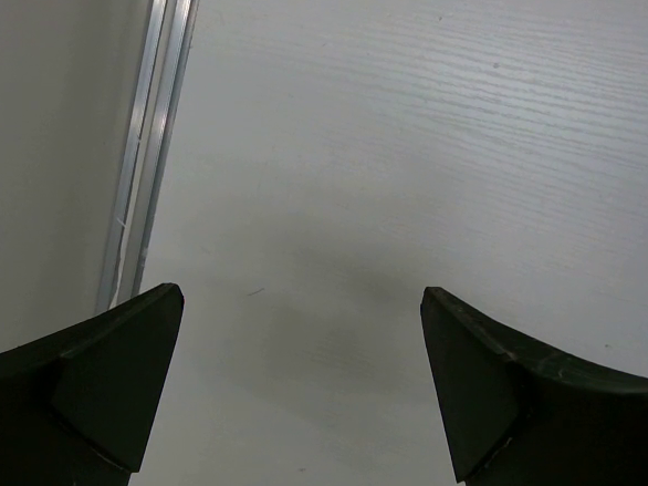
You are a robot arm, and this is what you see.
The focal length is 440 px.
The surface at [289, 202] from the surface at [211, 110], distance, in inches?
roughly 3.2 in
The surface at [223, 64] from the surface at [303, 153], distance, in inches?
roughly 3.1 in
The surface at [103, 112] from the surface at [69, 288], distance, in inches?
roughly 5.6 in
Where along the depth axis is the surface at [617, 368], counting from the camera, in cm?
It's 25.8 cm away.
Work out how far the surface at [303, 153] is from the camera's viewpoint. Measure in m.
Maybe 0.279 m.
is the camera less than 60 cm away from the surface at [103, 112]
yes
